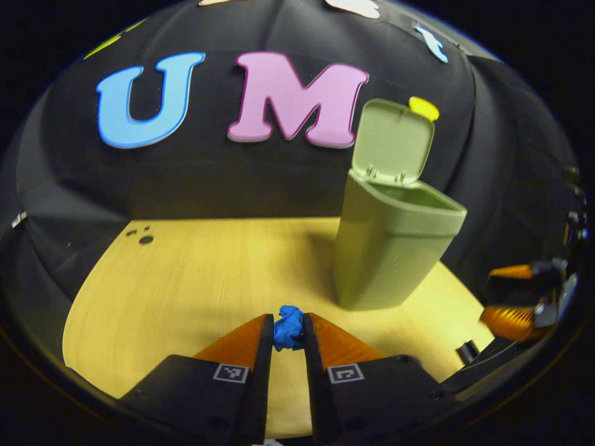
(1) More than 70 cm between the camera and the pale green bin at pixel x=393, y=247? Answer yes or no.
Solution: No
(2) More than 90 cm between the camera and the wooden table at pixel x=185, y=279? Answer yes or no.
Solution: No
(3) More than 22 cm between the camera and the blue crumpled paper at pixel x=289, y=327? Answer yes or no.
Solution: No
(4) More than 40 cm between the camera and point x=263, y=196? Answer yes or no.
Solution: Yes
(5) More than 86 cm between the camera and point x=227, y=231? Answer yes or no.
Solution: No
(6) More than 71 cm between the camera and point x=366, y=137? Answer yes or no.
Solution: No
